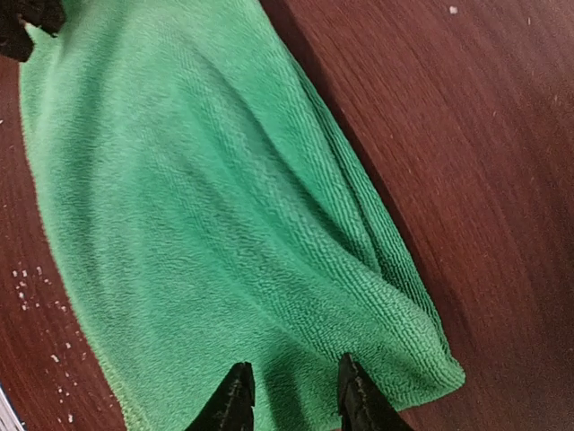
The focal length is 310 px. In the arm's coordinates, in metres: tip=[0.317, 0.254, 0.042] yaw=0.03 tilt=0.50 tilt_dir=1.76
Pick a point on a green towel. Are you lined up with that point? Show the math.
Green towel: pixel (221, 233)
Going straight down, the gripper lands at: (299, 359)
Gap right in the picture ~ -0.030 m
Gap up in the picture ~ 0.050 m
Picture right, in the arm's axes = (cos(yaw), sin(yaw)) = (cos(0.03), sin(0.03)) = (1.000, 0.030)
Picture up, in the arm's axes = (-sin(yaw), cos(yaw)) = (-0.030, 1.000)
Move = gap right * picture right + gap up * picture up = -0.030 * (1.000, 0.030) + 0.050 * (-0.030, 1.000) = (-0.032, 0.049) m
Goal = tip + move = (0.317, 0.254) + (-0.032, 0.049) = (0.285, 0.303) m
Distance to move = sqrt((-0.032)**2 + 0.049**2) = 0.059 m
Lined up (within 0.02 m)? 0.059 >= 0.02, so no
